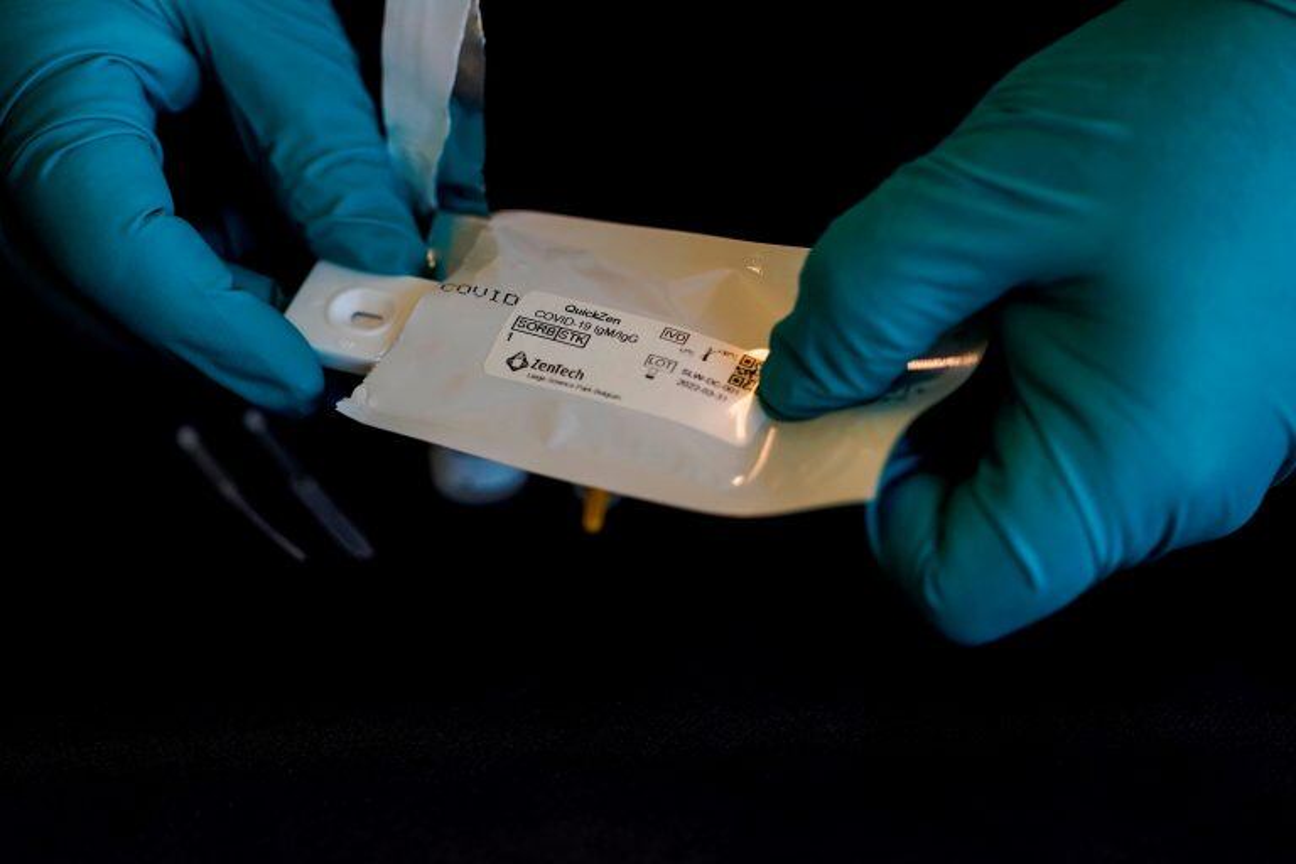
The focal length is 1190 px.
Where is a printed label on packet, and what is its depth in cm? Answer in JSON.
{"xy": [630, 365], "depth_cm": 21.3}
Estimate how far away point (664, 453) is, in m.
0.205
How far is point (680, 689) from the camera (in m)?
0.230
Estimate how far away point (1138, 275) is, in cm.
18.3
